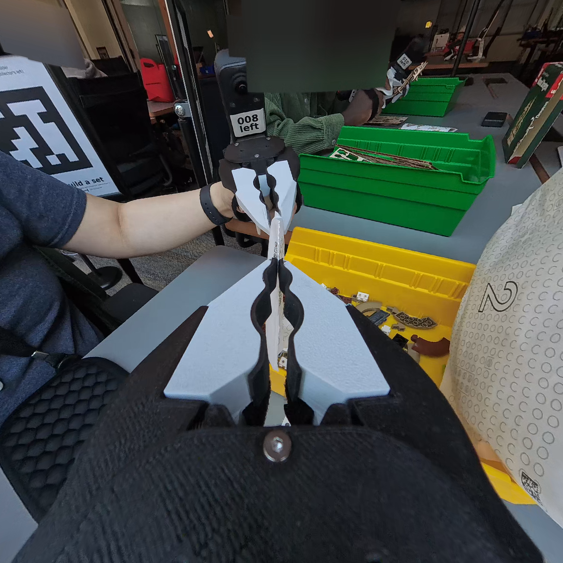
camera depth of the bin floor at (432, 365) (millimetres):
293
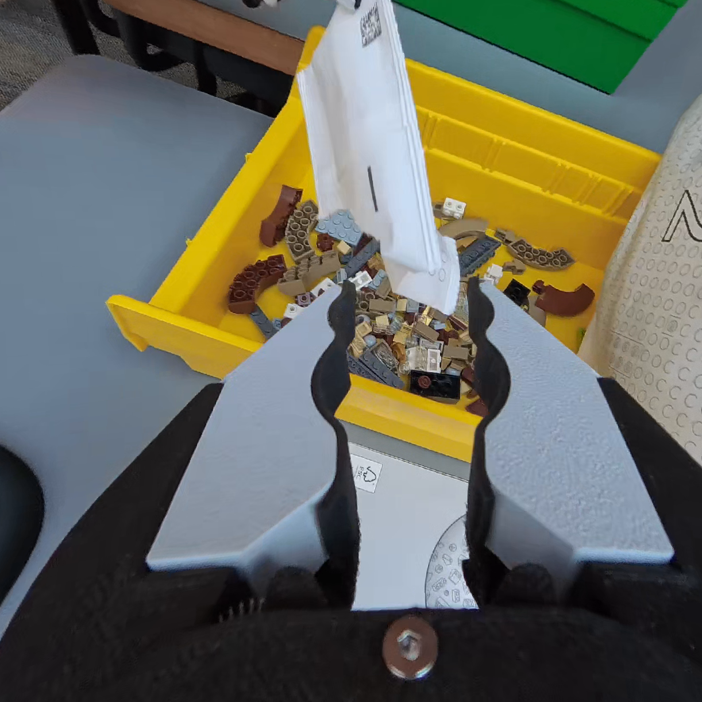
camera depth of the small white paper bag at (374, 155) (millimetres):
165
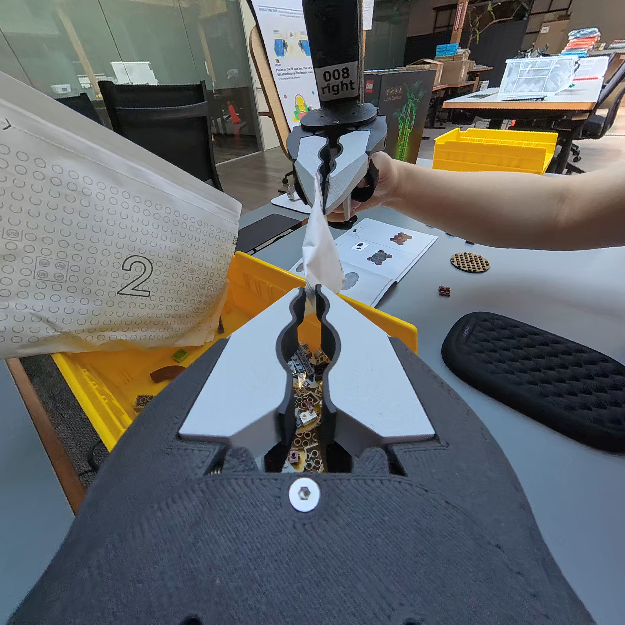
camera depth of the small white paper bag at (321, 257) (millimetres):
150
